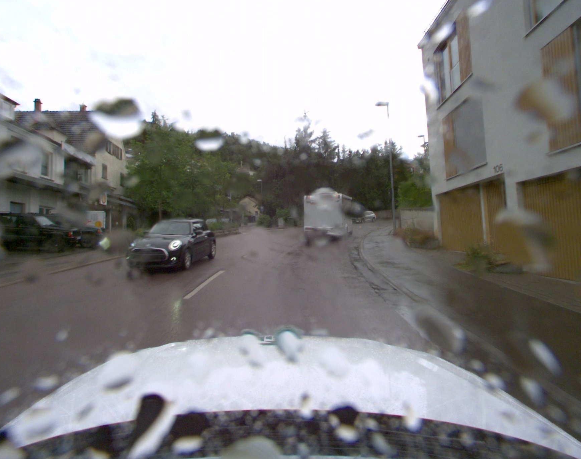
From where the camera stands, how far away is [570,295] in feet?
19.5

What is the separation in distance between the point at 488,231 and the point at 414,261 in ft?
8.74

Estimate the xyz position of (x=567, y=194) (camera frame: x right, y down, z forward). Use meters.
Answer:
(5.86, -0.77, 7.31)

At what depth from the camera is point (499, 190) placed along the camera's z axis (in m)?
10.2

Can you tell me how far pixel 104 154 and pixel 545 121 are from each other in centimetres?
3498

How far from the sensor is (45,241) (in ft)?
44.7

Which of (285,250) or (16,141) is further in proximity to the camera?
(16,141)

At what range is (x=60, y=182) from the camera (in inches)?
807

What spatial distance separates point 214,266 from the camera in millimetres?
9444

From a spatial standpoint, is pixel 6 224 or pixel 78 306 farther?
pixel 6 224

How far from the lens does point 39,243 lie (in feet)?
44.7

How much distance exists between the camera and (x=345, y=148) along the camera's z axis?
1913 inches

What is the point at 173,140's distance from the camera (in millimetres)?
16118

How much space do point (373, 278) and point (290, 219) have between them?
26.5m

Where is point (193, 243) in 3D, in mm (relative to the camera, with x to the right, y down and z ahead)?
(-2871, 398, 9315)

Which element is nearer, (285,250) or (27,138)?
(285,250)

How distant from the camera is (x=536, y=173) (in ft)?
25.8

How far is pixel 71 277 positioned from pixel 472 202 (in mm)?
12503

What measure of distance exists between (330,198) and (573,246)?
37.0ft

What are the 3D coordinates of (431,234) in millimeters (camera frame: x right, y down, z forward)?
(5799, 164, 13975)

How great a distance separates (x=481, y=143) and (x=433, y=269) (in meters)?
4.44

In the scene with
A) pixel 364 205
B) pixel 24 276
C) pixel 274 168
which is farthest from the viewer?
pixel 274 168

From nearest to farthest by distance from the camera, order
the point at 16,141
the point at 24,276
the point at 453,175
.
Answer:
the point at 24,276 → the point at 453,175 → the point at 16,141
